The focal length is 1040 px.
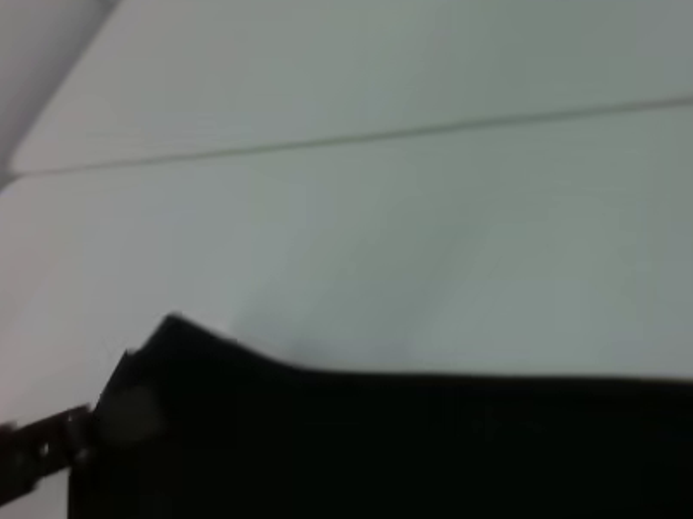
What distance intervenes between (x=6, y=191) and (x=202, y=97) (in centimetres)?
19.5

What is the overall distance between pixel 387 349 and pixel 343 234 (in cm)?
8.1

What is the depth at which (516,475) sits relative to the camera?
1.069 feet

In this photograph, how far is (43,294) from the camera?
621 millimetres

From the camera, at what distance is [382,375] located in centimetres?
39.2

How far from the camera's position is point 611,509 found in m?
0.298

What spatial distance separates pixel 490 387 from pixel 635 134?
0.113 metres

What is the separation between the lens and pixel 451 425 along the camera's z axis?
355 millimetres

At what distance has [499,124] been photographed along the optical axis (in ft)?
1.454

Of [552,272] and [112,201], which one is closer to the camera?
[552,272]

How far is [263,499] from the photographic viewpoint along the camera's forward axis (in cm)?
39.1

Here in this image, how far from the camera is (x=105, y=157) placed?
0.687 m

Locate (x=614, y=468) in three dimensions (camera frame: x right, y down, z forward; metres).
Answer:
(0.078, 0.061, 0.305)

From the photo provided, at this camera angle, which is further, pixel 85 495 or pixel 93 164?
pixel 93 164

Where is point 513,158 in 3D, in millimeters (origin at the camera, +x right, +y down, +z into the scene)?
(69, -41, 424)

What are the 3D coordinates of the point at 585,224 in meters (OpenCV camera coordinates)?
(0.087, -0.013, 0.375)

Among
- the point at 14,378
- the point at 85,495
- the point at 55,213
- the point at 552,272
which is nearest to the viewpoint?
the point at 552,272

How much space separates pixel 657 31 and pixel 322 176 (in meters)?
0.175

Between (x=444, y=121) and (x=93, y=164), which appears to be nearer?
(x=444, y=121)

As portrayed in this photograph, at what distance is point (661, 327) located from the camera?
32.8 cm

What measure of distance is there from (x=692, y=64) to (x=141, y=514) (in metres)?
0.277

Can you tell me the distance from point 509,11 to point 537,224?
0.144 meters

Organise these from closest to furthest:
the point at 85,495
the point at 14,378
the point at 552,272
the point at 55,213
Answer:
the point at 552,272 → the point at 85,495 → the point at 14,378 → the point at 55,213
